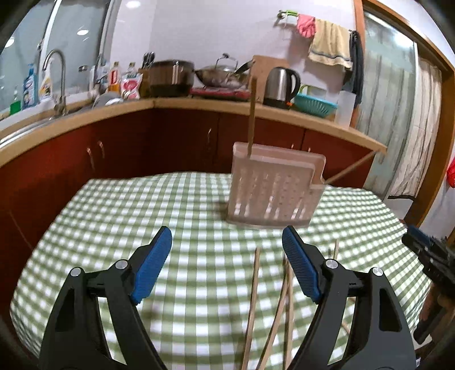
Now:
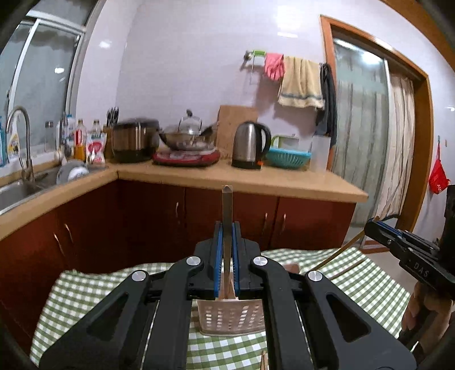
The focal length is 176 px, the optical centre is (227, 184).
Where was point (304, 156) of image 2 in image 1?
[330, 105]
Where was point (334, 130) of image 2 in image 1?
[360, 91]
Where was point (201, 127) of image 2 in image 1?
[237, 66]
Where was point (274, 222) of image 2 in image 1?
hidden
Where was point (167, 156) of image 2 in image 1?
[203, 90]
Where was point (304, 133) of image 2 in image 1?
[332, 90]
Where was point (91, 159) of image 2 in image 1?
[126, 95]
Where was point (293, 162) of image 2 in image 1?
[320, 109]
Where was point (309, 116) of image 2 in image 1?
[337, 76]
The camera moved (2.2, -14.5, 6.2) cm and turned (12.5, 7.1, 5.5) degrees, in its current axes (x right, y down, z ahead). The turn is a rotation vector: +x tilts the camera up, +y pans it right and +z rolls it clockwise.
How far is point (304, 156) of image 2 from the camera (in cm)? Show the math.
Match in image 1: (330, 105)
Lens distortion: too large to triangulate
Depth: about 84.8 cm
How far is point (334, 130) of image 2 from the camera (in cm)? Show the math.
Match in image 1: (360, 91)
Lens distortion: too large to triangulate
Depth: about 93.1 cm
